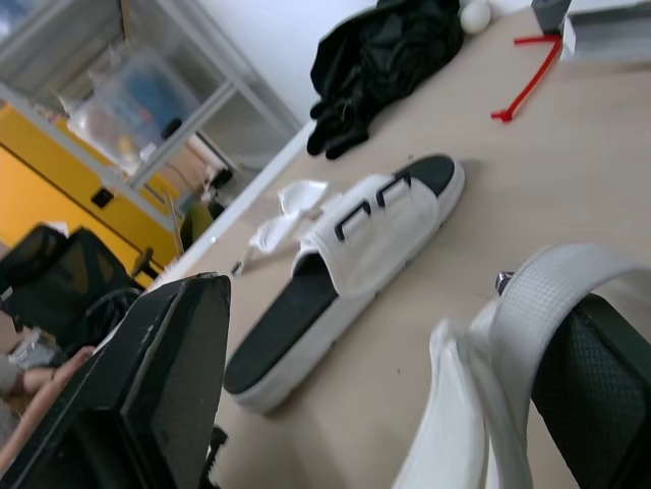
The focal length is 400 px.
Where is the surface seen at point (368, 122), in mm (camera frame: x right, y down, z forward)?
(64, -192, 615)

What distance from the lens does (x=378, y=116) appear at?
625mm

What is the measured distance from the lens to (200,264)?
71.7cm

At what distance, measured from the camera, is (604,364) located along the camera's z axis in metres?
0.06

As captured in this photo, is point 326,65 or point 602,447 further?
point 326,65

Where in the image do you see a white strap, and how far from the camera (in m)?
(539, 296), 0.074 m

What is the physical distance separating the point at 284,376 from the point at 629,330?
0.763 feet

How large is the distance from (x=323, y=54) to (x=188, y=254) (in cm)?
46.3

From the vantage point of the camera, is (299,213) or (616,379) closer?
(616,379)

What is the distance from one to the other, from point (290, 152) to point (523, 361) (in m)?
0.77

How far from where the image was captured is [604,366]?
64mm

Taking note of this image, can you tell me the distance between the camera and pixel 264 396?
0.891 feet

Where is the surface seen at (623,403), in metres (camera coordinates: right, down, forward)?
(0.046, 0.025, 0.061)

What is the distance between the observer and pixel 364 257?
0.907 ft

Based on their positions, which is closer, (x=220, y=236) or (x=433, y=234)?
(x=433, y=234)

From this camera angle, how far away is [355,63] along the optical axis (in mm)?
589

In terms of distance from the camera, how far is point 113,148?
1.12 metres
